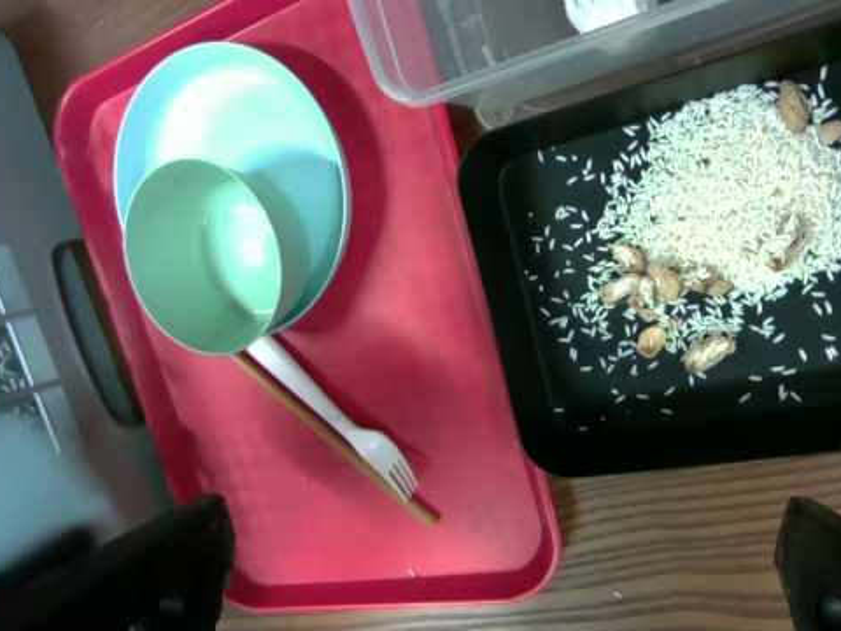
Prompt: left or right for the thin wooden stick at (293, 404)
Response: Left

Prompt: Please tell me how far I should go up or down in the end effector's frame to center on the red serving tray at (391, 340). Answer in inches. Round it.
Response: Down 4 inches

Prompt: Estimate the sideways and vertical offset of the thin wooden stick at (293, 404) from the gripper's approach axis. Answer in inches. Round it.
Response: Left 6 inches and down 6 inches

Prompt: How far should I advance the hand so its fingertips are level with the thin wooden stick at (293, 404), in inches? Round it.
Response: 10 inches

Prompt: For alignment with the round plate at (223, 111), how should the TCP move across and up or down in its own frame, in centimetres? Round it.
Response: Left 18 centimetres and up 4 centimetres

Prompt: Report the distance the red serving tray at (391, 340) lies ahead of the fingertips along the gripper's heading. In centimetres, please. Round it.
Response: 25 centimetres

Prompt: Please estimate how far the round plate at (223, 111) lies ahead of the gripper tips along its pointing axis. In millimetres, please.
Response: 315 millimetres

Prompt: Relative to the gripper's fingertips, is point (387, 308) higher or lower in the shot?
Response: Higher

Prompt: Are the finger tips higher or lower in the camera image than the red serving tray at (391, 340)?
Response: Lower

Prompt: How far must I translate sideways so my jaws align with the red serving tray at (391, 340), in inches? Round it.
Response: Left 3 inches

